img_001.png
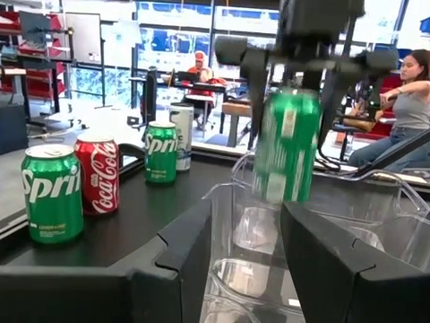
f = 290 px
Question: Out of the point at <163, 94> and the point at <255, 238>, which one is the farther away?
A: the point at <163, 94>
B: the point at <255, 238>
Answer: A

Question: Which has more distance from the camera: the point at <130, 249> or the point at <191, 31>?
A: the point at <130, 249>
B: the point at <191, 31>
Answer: B

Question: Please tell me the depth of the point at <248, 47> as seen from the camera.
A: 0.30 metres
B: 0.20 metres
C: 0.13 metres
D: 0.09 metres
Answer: A

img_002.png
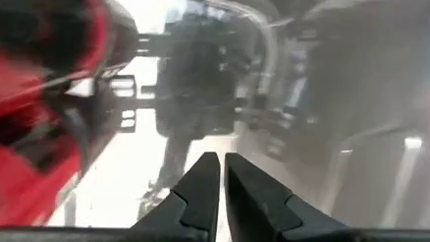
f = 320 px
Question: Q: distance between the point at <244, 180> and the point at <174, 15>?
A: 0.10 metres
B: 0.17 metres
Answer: A

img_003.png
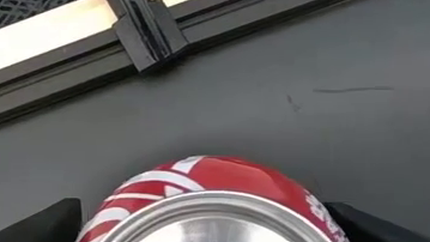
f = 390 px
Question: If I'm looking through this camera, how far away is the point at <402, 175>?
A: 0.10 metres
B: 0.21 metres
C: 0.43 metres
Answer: B

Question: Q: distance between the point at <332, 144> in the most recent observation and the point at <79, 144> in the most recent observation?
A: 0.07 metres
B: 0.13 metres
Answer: B

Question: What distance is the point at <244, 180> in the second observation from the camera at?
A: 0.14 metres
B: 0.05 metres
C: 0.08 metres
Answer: C

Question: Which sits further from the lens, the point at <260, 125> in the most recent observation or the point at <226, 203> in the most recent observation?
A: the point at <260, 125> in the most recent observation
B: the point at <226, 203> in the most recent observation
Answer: A

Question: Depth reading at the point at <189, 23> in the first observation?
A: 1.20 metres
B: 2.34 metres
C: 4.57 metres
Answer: C

